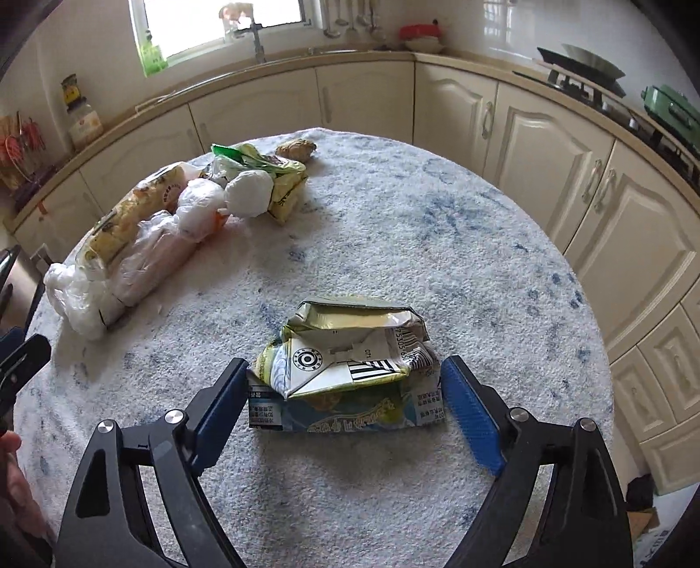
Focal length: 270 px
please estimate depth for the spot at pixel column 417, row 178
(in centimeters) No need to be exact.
Maybe 22 centimeters.

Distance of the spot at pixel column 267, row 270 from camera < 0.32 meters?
Yep.

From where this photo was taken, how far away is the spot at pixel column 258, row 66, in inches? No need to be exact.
Looks like 24 inches.

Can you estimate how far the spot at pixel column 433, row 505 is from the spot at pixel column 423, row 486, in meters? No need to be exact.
It's about 0.01 meters.

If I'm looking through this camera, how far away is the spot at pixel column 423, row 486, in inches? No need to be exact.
Approximately 3 inches.

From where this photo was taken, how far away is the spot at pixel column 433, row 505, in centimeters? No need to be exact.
Roughly 8 centimeters.

